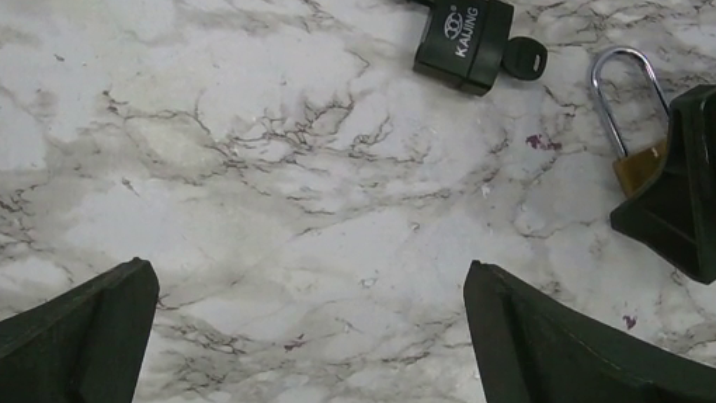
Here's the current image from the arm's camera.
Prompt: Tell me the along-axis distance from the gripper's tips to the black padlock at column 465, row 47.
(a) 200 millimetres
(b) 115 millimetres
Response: a

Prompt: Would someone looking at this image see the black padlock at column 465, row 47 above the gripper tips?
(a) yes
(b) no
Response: a

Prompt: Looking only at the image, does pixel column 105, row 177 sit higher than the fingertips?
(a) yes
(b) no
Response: a

